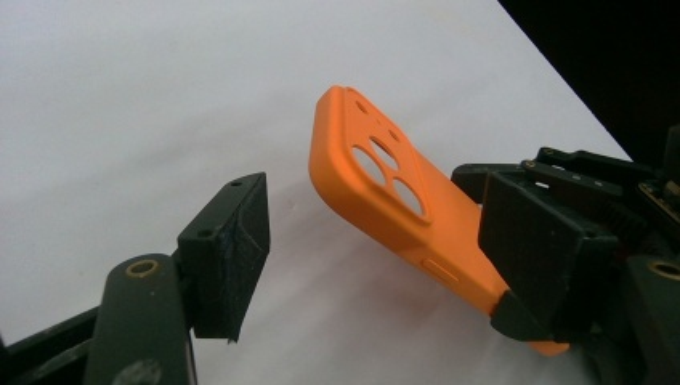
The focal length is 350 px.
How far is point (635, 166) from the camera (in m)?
0.186
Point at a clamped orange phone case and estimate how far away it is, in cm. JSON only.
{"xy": [398, 212], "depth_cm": 11.0}
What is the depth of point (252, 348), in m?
0.161
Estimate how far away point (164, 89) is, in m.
0.194
